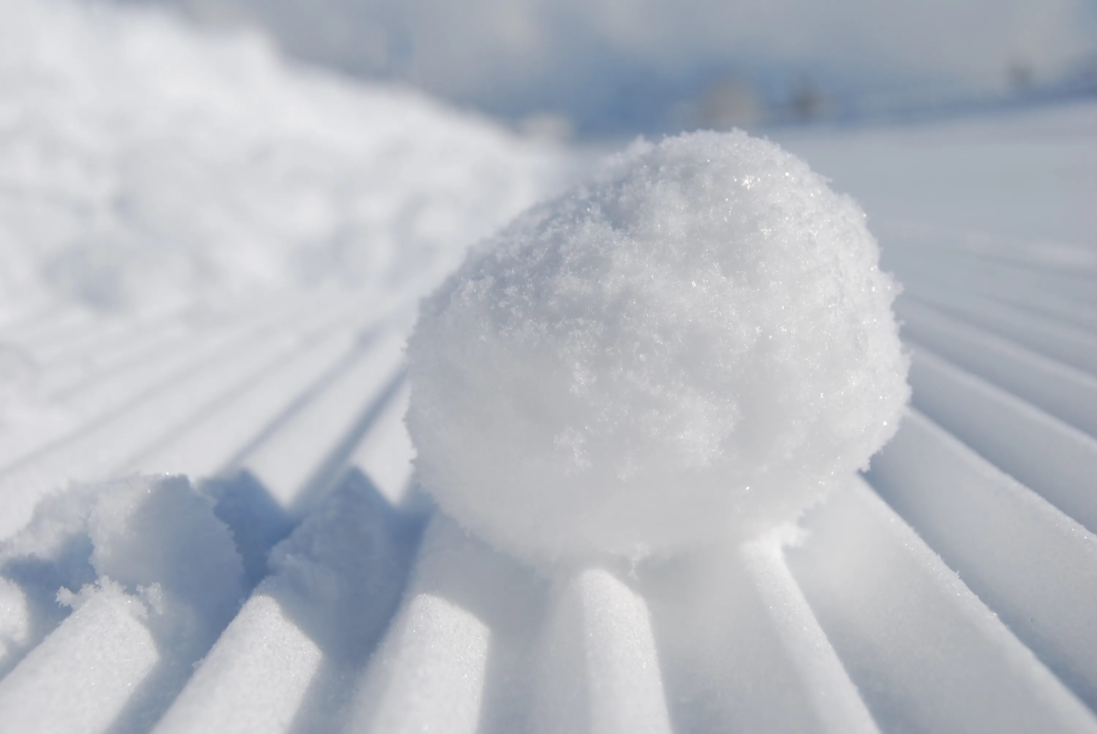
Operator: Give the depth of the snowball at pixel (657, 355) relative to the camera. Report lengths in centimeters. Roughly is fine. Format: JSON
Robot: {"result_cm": 15}
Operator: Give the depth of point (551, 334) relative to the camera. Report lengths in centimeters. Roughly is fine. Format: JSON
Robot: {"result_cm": 15}
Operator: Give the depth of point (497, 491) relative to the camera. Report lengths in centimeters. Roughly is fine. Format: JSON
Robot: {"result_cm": 16}
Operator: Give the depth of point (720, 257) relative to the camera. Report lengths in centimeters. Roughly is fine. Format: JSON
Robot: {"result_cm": 16}
